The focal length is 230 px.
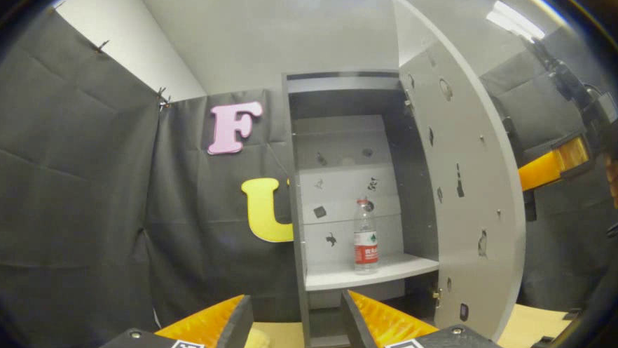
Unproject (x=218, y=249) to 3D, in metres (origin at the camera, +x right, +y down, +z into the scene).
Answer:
(-0.396, 0.377, 0.881)

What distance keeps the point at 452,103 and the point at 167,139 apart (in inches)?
50.72

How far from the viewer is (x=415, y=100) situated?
562 millimetres

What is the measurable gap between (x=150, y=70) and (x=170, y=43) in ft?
2.153

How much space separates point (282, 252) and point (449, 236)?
0.661m

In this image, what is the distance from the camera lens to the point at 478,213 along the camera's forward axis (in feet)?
1.084

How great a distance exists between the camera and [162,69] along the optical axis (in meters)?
1.598

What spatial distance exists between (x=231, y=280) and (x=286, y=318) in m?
0.312

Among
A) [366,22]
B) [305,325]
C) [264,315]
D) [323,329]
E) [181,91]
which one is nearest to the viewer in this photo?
[305,325]

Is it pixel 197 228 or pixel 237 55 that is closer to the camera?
pixel 197 228

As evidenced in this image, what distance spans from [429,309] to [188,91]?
2.897m

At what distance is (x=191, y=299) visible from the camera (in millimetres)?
793

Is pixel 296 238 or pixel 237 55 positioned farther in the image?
pixel 237 55

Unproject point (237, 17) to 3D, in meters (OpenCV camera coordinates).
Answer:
(-0.658, -1.742, 1.579)

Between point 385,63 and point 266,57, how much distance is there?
1424 millimetres

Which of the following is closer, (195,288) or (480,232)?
(480,232)

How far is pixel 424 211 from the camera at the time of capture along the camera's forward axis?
60.0cm

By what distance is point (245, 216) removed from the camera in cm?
93.5

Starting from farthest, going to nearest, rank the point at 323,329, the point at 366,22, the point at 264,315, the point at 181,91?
the point at 181,91 > the point at 366,22 > the point at 264,315 > the point at 323,329

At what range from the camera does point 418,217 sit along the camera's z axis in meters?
0.635

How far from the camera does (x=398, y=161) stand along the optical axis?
79.4 cm

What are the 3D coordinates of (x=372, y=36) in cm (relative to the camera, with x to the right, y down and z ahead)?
(69.7, -166.3, 190.4)

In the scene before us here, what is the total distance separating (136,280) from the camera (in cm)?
67.1
